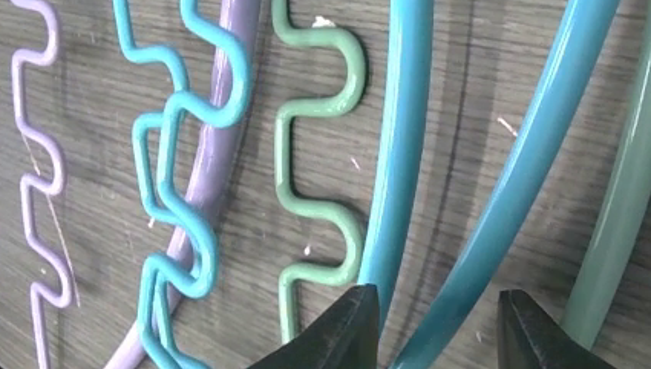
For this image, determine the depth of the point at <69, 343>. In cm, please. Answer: approximately 31.2 cm
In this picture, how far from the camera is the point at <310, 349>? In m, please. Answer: approximately 0.103 m
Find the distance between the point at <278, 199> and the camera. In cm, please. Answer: approximately 20.6 cm
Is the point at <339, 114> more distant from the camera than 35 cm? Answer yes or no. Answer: no
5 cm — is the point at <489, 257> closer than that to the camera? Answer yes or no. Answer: no
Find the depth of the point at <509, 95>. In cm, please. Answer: approximately 14.8 cm
